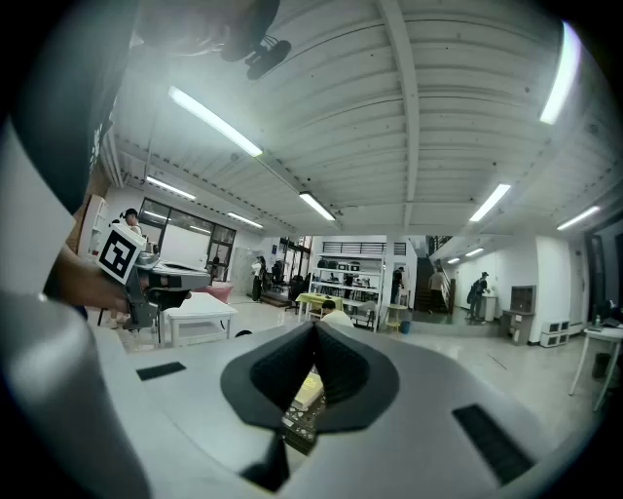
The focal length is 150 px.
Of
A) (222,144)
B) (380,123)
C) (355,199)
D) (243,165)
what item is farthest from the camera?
(355,199)

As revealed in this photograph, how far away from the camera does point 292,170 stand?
2298mm

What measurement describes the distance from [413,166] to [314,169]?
4.785 feet

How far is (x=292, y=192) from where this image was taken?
9.834 ft

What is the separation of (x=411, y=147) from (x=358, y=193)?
1.495 metres

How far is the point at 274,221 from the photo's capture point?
462.6 cm

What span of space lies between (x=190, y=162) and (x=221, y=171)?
0.653 meters

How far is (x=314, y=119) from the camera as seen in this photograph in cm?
133.8

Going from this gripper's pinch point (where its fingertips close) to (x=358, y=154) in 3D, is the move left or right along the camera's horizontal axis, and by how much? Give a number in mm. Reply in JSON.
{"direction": "right", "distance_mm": 613}

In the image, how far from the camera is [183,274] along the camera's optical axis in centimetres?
19.4

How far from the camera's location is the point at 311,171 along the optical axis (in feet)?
7.481

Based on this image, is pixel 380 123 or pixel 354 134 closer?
pixel 380 123

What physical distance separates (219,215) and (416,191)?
19.556 ft

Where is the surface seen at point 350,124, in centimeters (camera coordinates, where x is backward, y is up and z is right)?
(-133.8, 143.6, 40.8)

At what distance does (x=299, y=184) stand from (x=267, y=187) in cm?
78.3

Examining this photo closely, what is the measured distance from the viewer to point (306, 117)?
1323 millimetres

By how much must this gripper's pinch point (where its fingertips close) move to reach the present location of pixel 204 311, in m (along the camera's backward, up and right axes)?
(-0.903, -0.449, -0.909)

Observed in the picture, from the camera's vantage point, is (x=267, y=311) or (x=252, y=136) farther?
(x=267, y=311)

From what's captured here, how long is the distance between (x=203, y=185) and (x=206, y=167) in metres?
0.698

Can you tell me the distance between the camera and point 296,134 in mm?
1582

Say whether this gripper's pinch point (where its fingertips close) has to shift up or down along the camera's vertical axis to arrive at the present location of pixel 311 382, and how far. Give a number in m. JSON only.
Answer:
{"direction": "down", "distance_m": 0.590}

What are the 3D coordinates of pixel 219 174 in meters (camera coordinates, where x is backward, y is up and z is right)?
(-2.481, 1.542, -1.929)

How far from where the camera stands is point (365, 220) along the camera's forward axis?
3981 millimetres

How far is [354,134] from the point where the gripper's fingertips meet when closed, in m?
2.054

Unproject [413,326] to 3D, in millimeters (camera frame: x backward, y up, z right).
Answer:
(-3098, -1905, 2500)

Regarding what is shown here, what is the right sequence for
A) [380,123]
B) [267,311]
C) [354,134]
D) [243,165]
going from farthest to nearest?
[267,311]
[243,165]
[354,134]
[380,123]
